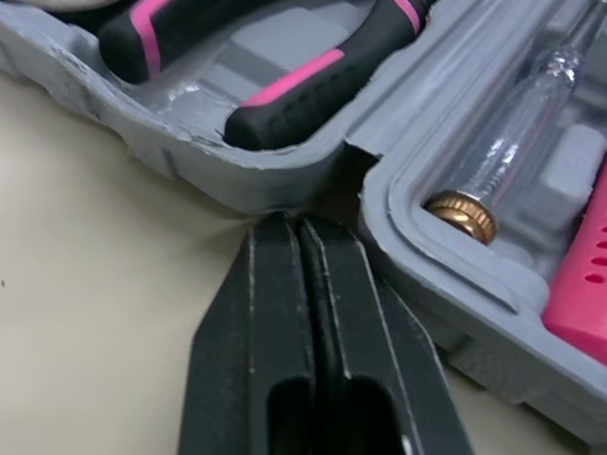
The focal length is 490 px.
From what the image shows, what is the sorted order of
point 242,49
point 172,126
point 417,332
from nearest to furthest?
point 417,332
point 172,126
point 242,49

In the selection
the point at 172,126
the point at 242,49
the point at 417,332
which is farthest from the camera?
the point at 242,49

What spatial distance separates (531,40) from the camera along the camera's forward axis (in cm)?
11.8

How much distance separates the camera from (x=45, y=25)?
0.337ft

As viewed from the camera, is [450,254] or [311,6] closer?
[450,254]

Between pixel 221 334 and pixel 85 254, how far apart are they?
0.193ft

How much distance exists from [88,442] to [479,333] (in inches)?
2.77

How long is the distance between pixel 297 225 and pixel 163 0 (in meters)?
0.06

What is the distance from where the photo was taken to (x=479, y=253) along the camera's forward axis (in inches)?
3.09

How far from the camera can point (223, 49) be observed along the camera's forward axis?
0.411ft

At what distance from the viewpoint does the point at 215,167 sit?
86 mm

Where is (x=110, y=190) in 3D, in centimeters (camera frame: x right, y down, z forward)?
(-4.5, -0.9, 11.2)

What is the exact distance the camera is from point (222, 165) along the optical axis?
3.30 inches

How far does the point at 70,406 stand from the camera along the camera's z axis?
8.8cm

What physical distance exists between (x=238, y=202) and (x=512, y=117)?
6.5 centimetres

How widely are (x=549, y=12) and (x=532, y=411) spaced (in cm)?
9.6

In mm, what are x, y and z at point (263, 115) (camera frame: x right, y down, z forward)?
(-8, -22, 96)

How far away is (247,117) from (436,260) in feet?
0.15

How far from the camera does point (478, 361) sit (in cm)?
8.1

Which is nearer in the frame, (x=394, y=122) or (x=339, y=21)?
(x=394, y=122)

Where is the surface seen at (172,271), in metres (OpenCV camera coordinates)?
(-0.028, 0.009, 0.102)

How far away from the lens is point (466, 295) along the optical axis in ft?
0.24

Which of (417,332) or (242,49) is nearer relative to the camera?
(417,332)
